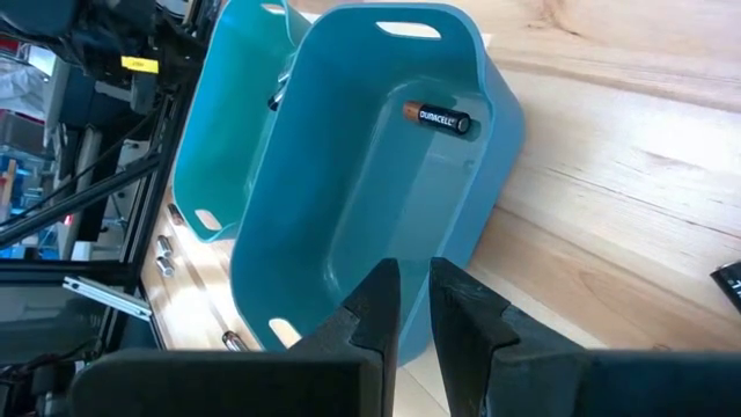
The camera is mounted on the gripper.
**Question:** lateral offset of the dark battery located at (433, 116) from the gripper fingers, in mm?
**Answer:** Right by 26 millimeters.

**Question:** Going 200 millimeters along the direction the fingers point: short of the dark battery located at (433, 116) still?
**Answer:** No.

